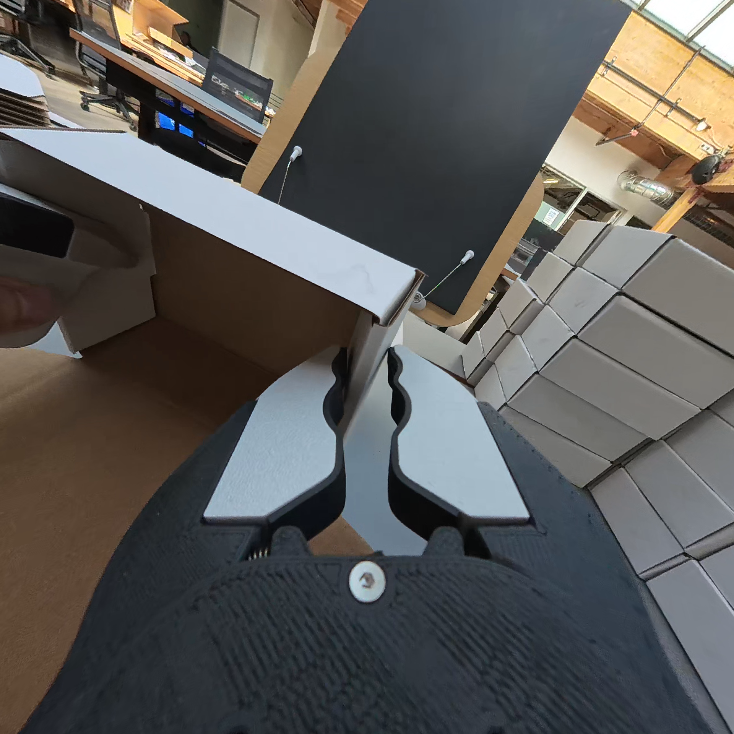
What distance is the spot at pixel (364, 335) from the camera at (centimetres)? 11.2 centimetres, roughly.
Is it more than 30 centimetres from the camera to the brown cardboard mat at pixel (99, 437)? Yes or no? No
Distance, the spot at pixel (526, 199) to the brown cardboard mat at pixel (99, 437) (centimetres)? 48.0 centimetres or so.
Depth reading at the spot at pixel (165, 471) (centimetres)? It's about 18.0 centimetres away.
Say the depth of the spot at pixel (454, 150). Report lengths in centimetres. I'd estimate 38.1 centimetres.
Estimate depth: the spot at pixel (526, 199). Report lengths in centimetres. Looks like 38.4 centimetres.
